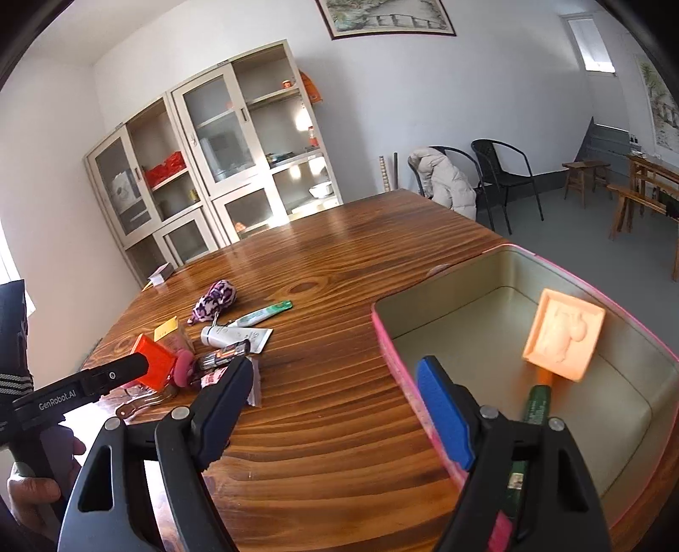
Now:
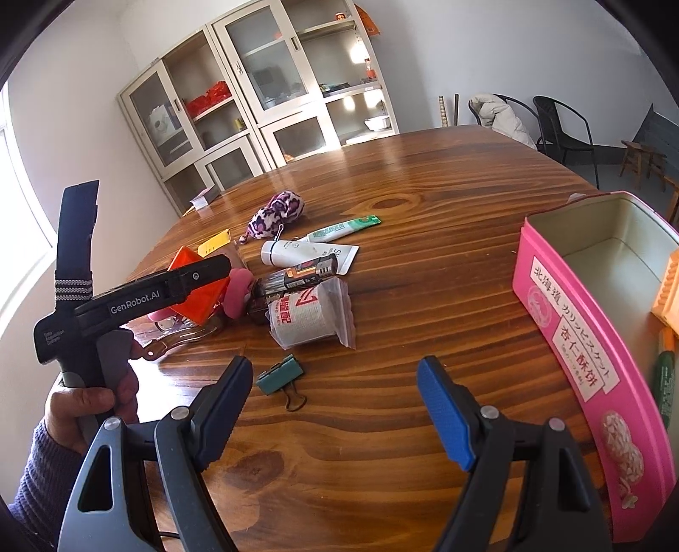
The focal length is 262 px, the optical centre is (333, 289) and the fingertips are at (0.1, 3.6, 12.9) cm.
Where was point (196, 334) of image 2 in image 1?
[157, 399]
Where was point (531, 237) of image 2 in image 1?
[376, 320]
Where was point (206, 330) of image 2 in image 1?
[163, 395]
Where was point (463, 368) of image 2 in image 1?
[332, 418]
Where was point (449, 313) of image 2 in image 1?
[327, 379]
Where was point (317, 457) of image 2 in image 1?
[235, 479]
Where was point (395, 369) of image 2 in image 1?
[286, 420]
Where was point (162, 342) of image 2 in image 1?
[131, 404]
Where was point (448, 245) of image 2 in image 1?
[338, 323]
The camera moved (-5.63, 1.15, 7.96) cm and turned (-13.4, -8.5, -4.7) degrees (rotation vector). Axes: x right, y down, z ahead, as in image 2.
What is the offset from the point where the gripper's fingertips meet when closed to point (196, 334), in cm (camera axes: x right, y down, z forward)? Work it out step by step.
Match in image 1: (157, 399)
Lens distortion: too large to triangulate
Depth ~ 23.6 cm
Right of the camera ~ -13.8 cm
Down from the camera ~ 4.5 cm
From the fingertips = (right, down, depth) - fingertips = (-13.8, 4.5, 23.6) - (0.1, 3.6, 12.9) = (-13.9, 0.9, 10.7) cm
Between the fingers? no
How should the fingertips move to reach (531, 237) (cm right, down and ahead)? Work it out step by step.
Match in image 1: (376, 320)
Lens distortion: too large to triangulate
Depth ~ 12.3 cm
Right of the camera ~ 12.1 cm
Down from the camera ~ -3.2 cm
From the fingertips = (right, down, depth) - fingertips = (12.1, -3.2, 12.3) - (0.1, 3.6, 12.9) = (12.0, -6.8, -0.6) cm
Between the fingers? no
